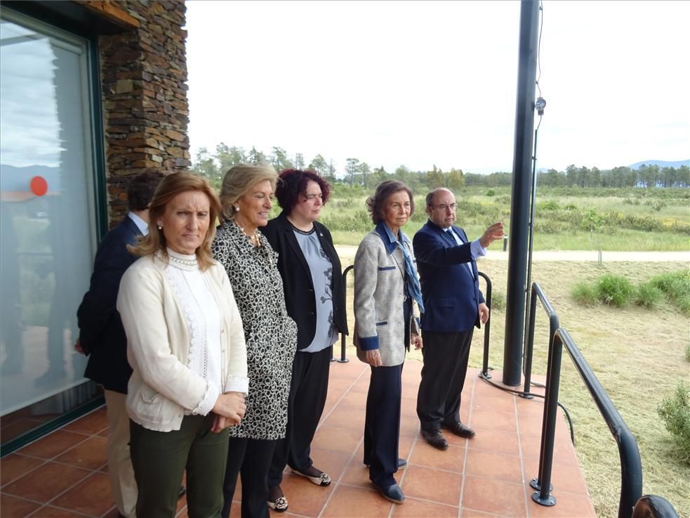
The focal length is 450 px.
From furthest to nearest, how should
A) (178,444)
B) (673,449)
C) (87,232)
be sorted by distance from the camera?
(673,449), (87,232), (178,444)

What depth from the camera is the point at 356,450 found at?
258cm

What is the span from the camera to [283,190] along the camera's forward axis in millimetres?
1979

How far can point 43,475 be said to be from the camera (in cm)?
230

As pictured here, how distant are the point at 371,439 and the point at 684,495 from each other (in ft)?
7.94

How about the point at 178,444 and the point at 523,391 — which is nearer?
the point at 178,444

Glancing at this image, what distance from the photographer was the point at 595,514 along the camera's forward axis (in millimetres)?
2020

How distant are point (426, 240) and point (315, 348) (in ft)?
2.92

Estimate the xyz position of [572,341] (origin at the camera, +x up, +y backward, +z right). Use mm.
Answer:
(-308, -1697, 853)

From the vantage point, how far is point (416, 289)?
2.26 meters

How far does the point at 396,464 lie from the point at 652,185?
8887mm

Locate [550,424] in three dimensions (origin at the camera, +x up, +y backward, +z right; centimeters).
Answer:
(-75, -206, 94)

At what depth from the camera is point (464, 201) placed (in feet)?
43.9

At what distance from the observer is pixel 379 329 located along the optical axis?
2.10 metres

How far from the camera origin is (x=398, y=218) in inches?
85.1

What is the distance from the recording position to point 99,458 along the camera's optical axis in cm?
246

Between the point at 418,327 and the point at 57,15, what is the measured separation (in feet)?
9.10

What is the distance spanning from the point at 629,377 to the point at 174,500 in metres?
5.71

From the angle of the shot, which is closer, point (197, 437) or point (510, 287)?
point (197, 437)

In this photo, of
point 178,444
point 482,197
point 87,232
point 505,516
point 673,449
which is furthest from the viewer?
point 482,197

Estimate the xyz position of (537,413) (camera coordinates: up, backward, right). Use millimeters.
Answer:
(-1039, -3045, 1294)

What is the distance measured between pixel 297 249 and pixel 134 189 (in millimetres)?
688
